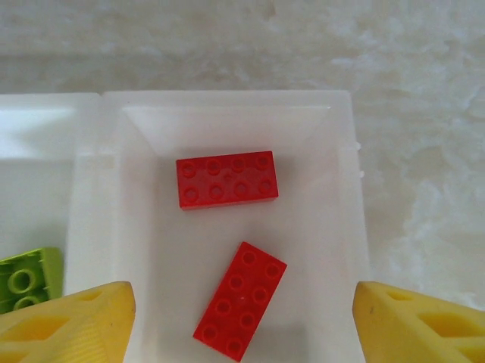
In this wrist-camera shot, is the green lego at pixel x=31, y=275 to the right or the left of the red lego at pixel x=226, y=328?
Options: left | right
left
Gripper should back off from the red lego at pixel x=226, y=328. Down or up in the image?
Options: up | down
up
